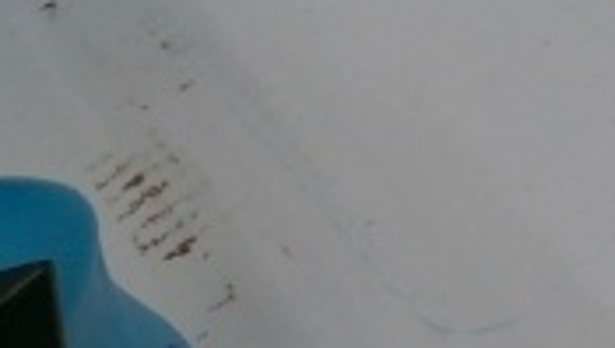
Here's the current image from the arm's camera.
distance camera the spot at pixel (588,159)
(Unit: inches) 13.8 inches
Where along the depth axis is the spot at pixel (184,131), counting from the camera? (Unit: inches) 15.2 inches
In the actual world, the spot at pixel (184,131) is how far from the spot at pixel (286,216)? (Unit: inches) 2.9 inches
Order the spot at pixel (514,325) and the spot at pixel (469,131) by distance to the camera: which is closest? The spot at pixel (514,325)
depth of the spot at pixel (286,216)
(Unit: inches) 13.8 inches
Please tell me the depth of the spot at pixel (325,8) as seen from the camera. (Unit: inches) 16.7 inches
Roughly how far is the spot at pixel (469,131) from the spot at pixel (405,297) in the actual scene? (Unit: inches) 3.7 inches
